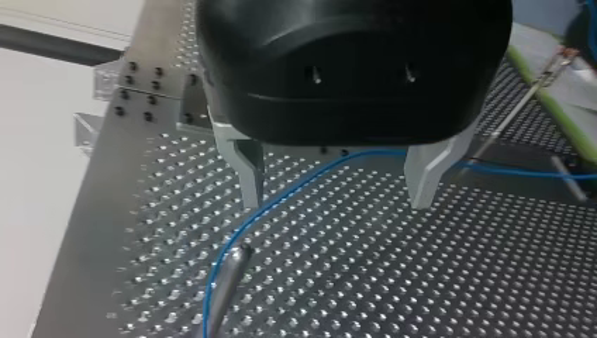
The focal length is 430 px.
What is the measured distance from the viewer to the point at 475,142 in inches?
27.09

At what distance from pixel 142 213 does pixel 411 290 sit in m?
0.274

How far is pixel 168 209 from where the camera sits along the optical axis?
0.408 metres

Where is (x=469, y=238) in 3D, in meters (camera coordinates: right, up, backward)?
(0.202, -0.069, -0.523)

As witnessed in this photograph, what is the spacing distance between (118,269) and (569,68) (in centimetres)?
121.8

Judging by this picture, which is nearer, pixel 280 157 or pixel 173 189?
pixel 173 189

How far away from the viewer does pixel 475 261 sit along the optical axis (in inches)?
19.66

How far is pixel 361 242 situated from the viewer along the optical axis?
45.8cm

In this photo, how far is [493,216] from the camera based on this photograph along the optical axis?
570mm

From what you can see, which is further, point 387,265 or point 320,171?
point 320,171

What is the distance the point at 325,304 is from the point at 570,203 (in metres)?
0.478

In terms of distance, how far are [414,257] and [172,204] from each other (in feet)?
0.858

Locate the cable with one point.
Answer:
(310, 180)

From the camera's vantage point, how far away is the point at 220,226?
1.355 ft

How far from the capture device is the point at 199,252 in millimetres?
386

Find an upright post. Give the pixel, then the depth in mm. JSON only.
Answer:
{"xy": [227, 280], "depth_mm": 225}

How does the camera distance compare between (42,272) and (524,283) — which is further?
(524,283)

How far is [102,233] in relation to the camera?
36.8 cm

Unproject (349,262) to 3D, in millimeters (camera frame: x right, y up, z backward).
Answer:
(48, -82, -437)
